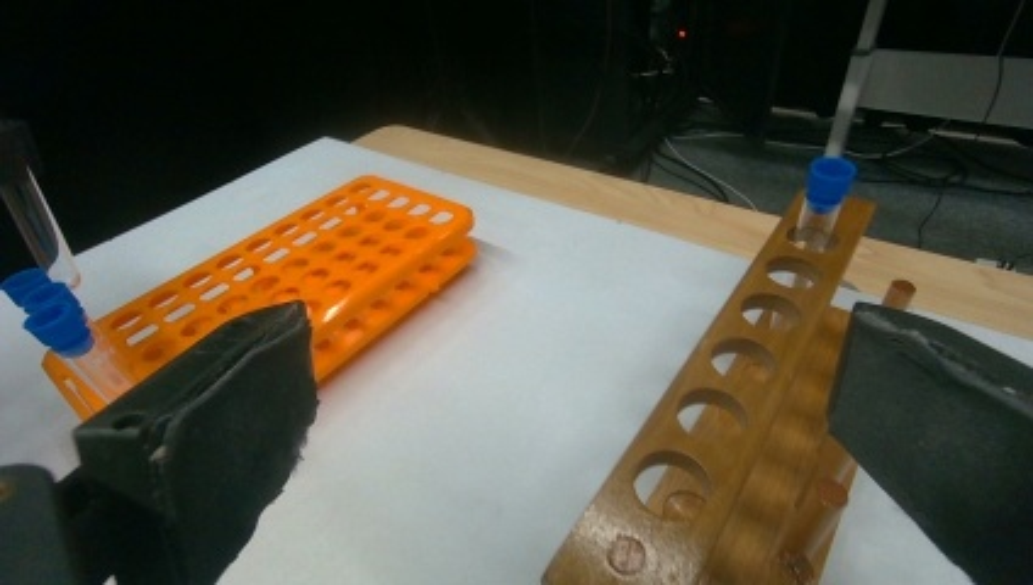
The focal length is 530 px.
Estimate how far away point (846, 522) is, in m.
0.225
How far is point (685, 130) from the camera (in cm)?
200.8
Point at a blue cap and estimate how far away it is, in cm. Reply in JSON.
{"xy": [834, 171], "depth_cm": 22.0}
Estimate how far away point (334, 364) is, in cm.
31.3
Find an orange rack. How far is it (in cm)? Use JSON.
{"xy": [371, 247], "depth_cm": 34.7}
